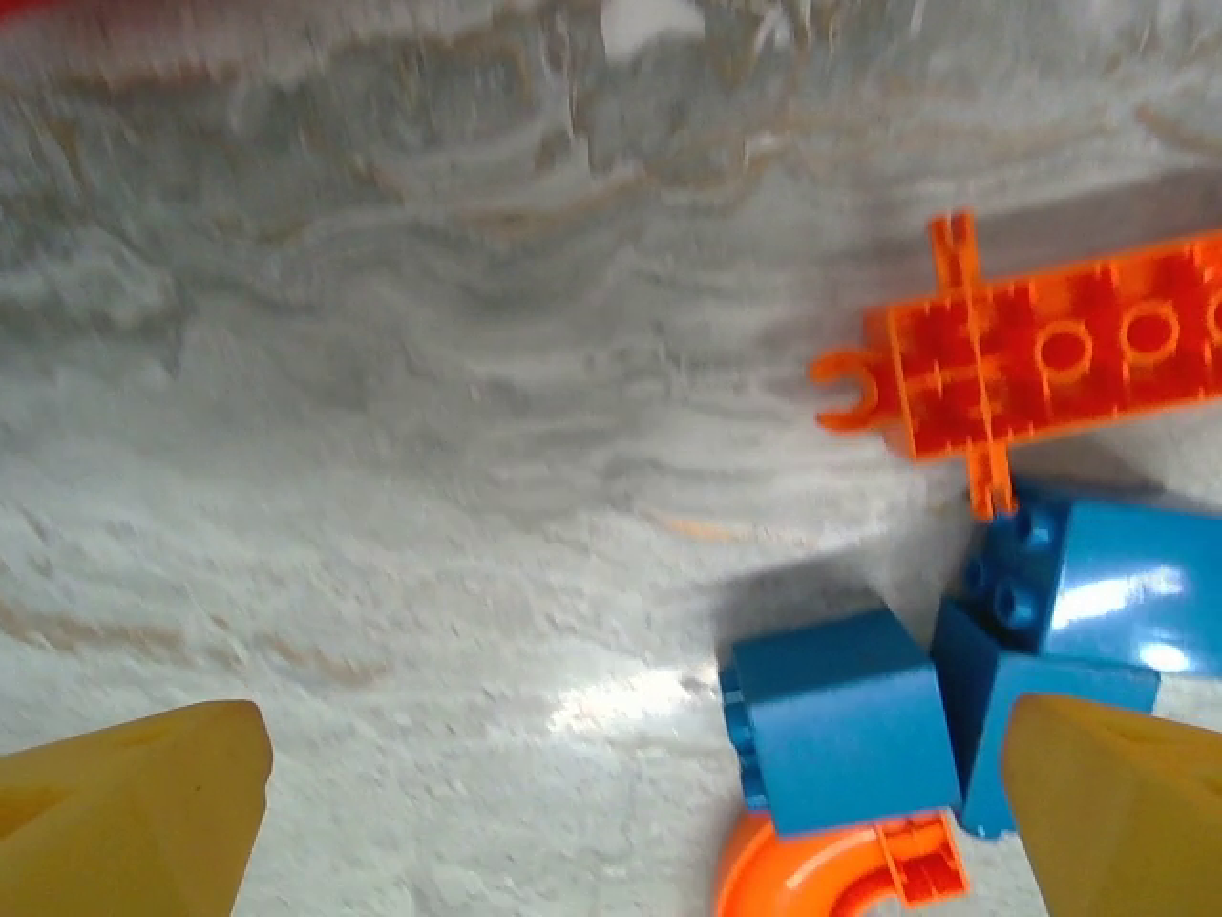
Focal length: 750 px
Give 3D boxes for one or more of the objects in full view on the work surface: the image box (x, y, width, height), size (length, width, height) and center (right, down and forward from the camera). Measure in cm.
- blue toy block: [722, 609, 237, 228], [4.1, 3.5, 3.3], [4.7, 5.5, 16.3] cm

